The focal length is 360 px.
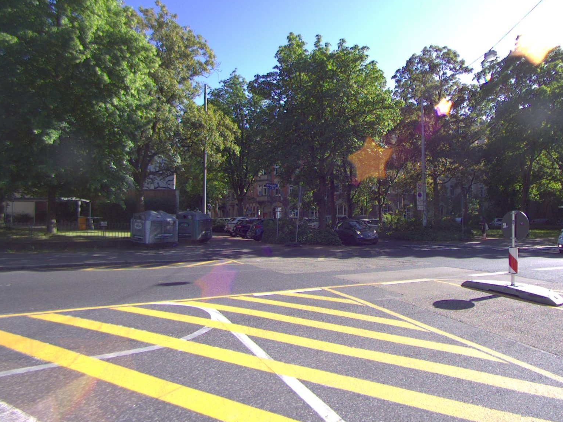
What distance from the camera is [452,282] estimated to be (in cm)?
761

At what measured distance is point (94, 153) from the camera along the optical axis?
16.5 meters

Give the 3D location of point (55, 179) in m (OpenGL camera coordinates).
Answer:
(-9.71, 1.32, -16.48)

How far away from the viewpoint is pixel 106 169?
1755cm

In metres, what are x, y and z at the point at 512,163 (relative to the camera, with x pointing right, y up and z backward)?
(18.84, 3.73, -28.00)

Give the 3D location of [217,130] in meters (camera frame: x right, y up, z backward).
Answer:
(-4.50, 5.53, -26.24)

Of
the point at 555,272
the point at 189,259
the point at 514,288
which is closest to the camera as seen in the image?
the point at 514,288

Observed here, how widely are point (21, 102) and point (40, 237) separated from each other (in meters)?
5.47

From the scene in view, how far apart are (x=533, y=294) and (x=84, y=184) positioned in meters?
16.8

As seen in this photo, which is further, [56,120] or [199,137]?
[199,137]

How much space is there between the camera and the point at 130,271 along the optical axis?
1007 centimetres

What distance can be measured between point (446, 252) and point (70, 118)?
678 inches

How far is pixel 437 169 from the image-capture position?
92.6ft

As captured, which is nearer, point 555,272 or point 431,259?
point 555,272

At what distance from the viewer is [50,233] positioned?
1796 centimetres

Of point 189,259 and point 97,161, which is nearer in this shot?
point 189,259

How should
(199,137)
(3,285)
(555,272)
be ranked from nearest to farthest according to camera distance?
(3,285) → (555,272) → (199,137)

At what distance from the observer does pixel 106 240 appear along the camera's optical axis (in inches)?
650

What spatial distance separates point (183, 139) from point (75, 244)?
12.6 m

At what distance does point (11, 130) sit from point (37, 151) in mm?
3125

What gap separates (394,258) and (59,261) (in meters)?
11.3

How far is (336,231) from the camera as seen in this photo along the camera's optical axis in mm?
21653

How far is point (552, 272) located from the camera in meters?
8.91
